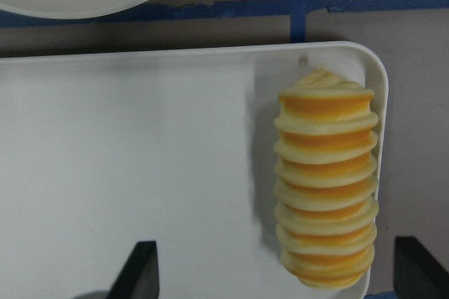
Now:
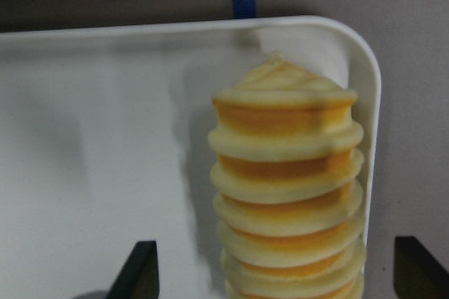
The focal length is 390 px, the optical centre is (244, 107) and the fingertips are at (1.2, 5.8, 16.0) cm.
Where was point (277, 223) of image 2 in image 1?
[323, 178]
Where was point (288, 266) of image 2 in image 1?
[329, 210]
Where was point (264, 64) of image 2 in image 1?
[312, 73]
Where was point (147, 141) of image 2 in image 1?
[227, 127]
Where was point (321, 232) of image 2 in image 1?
[351, 185]
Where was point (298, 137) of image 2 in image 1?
[338, 119]
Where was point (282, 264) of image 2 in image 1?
[325, 208]
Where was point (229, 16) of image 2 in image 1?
[287, 40]
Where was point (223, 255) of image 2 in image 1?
[277, 209]
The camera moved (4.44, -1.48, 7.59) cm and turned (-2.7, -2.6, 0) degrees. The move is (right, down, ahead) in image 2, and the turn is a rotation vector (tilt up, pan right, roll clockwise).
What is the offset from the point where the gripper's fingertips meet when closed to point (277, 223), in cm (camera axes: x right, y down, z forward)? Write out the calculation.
In image 1: (323, 178)
Lens distortion: small
With the camera's turn undone = (323, 178) rotated by (2.7, 2.6, 0) degrees = (341, 160)
Shift in x = 341 − 277 = 64 px
Pixels from centre = 341 − 244 = 97 px
Depth = (focal length × move right − pixels from centre × move ahead) / shift = (390 × 4.44 − 97 × 7.59) / 64 = (1731.6 − 736.23) / 64 = 995.37 / 64 = 15.6 cm
Right of the camera = (x − centre x) × depth / focal length = (277 − 244) × 15.6 / 390 = 1.3 cm
Down from the camera = (y − centre y) × depth / focal length = (223 − 107) × 15.6 / 390 = 4.6 cm
Offset = (right, down, depth) − fingertips = (1.3, 4.6, 15.6) − (1.2, 5.8, 16.0) = (0.1, -1.2, -0.4) cm
Between the fingers? maybe
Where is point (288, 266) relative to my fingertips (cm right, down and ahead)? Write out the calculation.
In image 1: (329, 210)
Lens distortion: small
With the camera's turn undone = (329, 210) rotated by (2.7, 2.6, 0) degrees = (347, 192)
Shift in y = 192 − 266 = -74 px
Pixels from centre = 192 − 107 = 85 px
Depth = (focal length × move down − pixels from centre × move ahead) / shift = (390 × (-1.48) − 85 × 7.59) / (-74) = (-577.2 − 645.15) / (-74) = -1222.35 / (-74) = 16.5 cm
Right of the camera = (x − centre x) × depth / focal length = (288 − 244) × 16.5 / 390 = 1.9 cm
Down from the camera = (y − centre y) × depth / focal length = (266 − 107) × 16.5 / 390 = 6.7 cm
Offset = (right, down, depth) − fingertips = (1.9, 6.7, 16.5) − (1.2, 5.8, 16.0) = (0.7, 0.9, 0.5) cm
Between the fingers? maybe
